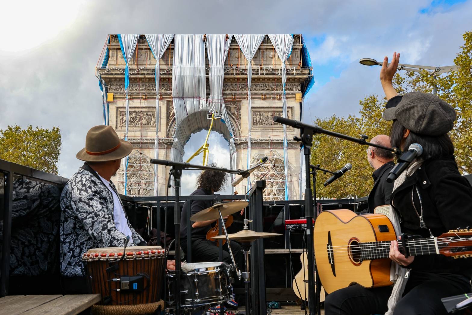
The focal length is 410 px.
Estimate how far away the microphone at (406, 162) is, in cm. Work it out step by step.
Edge pixels: (386, 180), (421, 145)
Actual size parallel to the image plane ≈ 26.6 cm
Size in the image = √((421 - 386)² + (180 - 145)²) = 49 px
Depth = focal length · actual size / size in the image = 410 · 26.6 / 49 = 222.6 cm
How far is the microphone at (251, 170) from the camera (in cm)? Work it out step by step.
Edge pixels: (231, 184), (268, 157)
Actual size parallel to the image plane ≈ 36.7 cm
Size in the image = √((268 - 231)² + (184 - 157)²) = 46 px
Depth = focal length · actual size / size in the image = 410 · 36.7 / 46 = 327.1 cm
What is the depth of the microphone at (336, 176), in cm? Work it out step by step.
Edge pixels: (323, 184), (351, 164)
Actual size parallel to the image plane ≈ 36.9 cm
Size in the image = √((351 - 323)² + (184 - 164)²) = 34 px
Depth = focal length · actual size / size in the image = 410 · 36.9 / 34 = 445.0 cm
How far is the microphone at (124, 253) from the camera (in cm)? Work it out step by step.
Edge pixels: (128, 236), (120, 261)
Actual size parallel to the image plane ≈ 18.2 cm
Size in the image = √((128 - 120)² + (261 - 236)²) = 26 px
Depth = focal length · actual size / size in the image = 410 · 18.2 / 26 = 287.0 cm
